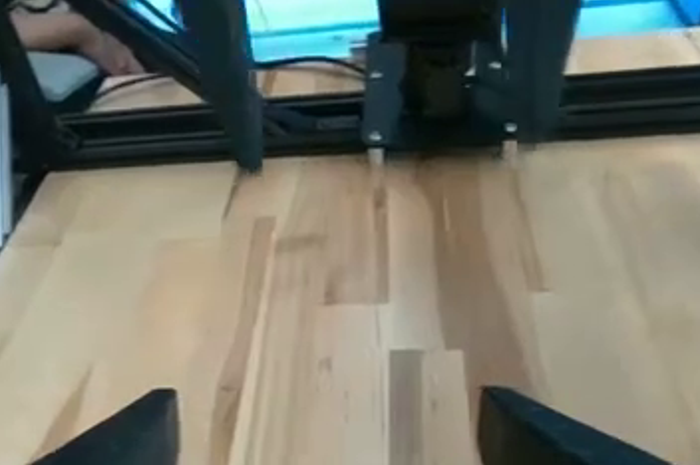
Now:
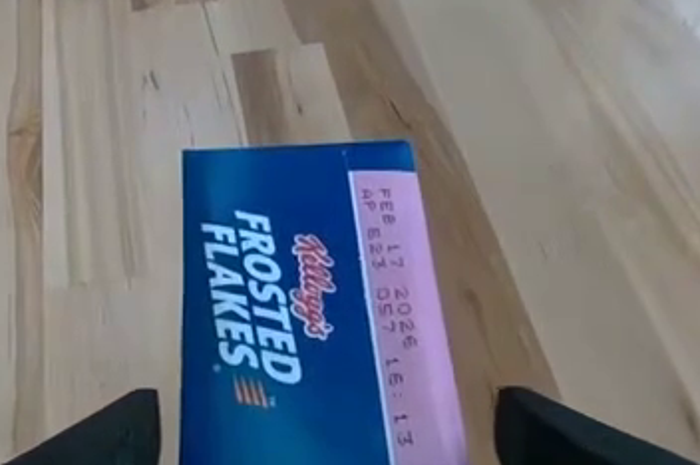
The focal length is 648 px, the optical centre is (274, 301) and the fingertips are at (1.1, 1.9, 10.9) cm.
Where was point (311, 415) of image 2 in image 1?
out of view
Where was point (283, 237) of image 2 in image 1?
out of view
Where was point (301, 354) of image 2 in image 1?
out of view
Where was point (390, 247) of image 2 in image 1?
out of view
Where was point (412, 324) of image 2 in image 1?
out of view
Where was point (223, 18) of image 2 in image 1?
[389, 319]
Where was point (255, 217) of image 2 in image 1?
out of view
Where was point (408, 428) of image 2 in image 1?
out of view
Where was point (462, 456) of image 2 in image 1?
out of view
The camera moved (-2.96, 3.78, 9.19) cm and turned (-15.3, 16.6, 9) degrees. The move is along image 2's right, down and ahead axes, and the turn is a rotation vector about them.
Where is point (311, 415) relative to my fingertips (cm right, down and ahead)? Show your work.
Match in image 1: out of view, so can't triangulate
Estimated depth ≈ 9.2 cm
Right of the camera = (x − centre x) × depth ÷ focal length = (311 − 274) × 9.2 ÷ 648 = 0.5 cm
Down from the camera = (y − centre y) × depth ÷ focal length = (415 − 301) × 9.2 ÷ 648 = 1.6 cm
Offset = (right, down, depth) − fingertips = (0.5, 1.6, 9.2) − (1.1, 1.9, 10.9) = (-0.6, -0.3, -1.7) cm
If I closed now, would that point be between the fingertips? yes
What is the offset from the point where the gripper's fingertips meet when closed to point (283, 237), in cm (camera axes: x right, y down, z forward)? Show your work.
Match in image 1: out of view, so can't triangulate
Estimated depth ≈ 10.7 cm
Right of the camera = (x − centre x) × depth ÷ focal length = (283 − 274) × 10.7 ÷ 648 = 0.1 cm
Down from the camera = (y − centre y) × depth ÷ focal length = (237 − 301) × 10.7 ÷ 648 = -1.1 cm
Offset = (right, down, depth) − fingertips = (0.1, -1.1, 10.7) − (1.1, 1.9, 10.9) = (-1.0, -3.0, -0.2) cm
If I closed now, would that point be between the fingertips? no
